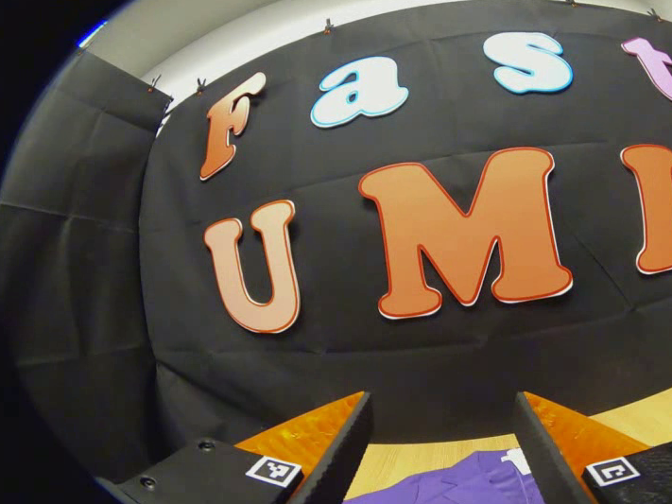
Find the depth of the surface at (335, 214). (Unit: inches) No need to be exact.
around 25 in
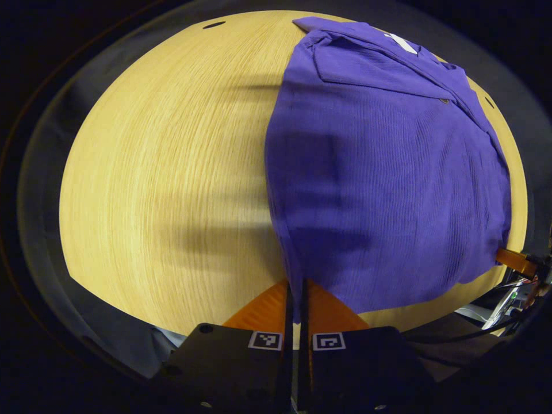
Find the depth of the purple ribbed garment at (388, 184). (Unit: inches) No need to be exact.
around 5 in
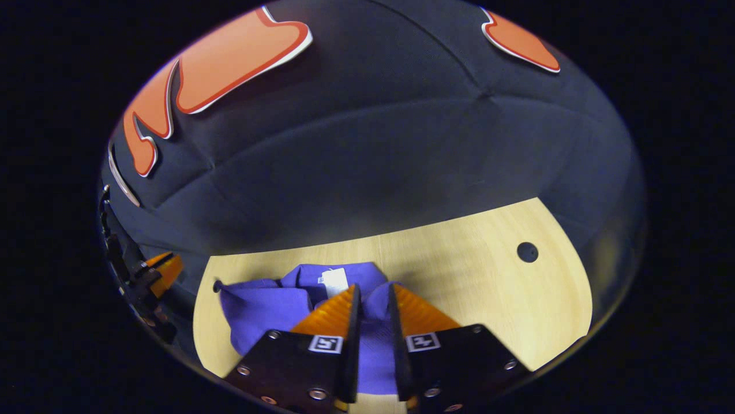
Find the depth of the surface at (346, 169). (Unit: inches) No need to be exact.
around 9 in
